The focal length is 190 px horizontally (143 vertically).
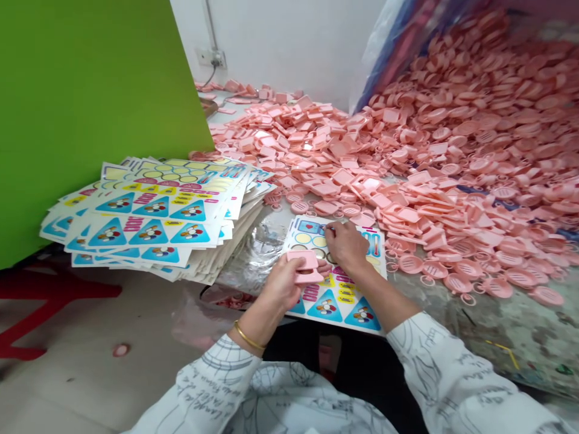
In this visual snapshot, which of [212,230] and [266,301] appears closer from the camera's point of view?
[266,301]

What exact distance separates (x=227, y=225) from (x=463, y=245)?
539 mm

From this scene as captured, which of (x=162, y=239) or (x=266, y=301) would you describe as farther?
(x=162, y=239)

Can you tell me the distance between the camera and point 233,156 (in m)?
0.59

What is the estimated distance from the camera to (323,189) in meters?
0.51

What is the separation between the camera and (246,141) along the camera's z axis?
2.172 feet

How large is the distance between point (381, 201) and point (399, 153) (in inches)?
11.19

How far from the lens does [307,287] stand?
351 millimetres

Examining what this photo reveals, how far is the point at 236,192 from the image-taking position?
395 millimetres

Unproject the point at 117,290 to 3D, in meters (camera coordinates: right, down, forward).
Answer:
(-0.813, 0.462, 0.914)

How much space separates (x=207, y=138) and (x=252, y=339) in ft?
2.15

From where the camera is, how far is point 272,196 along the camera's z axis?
51.9 centimetres

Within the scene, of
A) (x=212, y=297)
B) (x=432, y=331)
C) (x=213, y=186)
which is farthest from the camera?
(x=212, y=297)

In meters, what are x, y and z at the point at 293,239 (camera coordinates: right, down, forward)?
(0.010, 0.065, 0.425)

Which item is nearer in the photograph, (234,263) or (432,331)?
(432,331)

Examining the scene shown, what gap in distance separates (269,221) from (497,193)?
0.68m

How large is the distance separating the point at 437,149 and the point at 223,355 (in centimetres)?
87.4

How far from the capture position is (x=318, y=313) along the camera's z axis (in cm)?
32.8

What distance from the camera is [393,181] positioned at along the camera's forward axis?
0.65 meters

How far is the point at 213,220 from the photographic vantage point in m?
0.33

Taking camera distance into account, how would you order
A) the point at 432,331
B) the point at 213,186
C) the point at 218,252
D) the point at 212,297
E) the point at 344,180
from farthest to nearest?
the point at 212,297 > the point at 344,180 > the point at 213,186 > the point at 218,252 > the point at 432,331

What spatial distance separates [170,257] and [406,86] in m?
0.94

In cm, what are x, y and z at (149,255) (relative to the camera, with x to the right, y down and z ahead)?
(-22.1, 8.0, 30.7)
